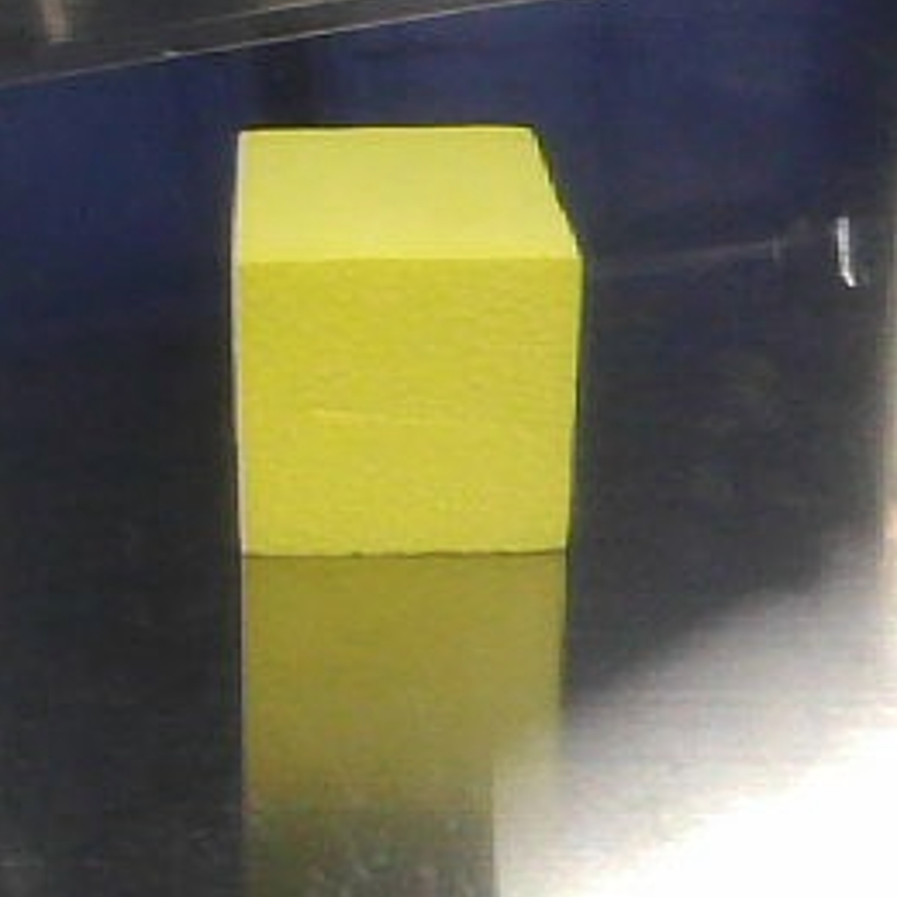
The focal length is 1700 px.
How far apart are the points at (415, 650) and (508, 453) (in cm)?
4.5
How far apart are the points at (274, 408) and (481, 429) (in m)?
0.037
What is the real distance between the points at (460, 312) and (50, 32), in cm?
43.2
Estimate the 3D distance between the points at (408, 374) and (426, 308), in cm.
1.3
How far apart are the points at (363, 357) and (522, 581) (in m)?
0.054
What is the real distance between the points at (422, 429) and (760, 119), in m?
0.518
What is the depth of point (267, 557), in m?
0.308
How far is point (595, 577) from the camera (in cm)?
30.6
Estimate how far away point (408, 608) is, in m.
0.313
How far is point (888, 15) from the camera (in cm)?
76.7
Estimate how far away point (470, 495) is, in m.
0.303
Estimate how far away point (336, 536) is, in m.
0.306
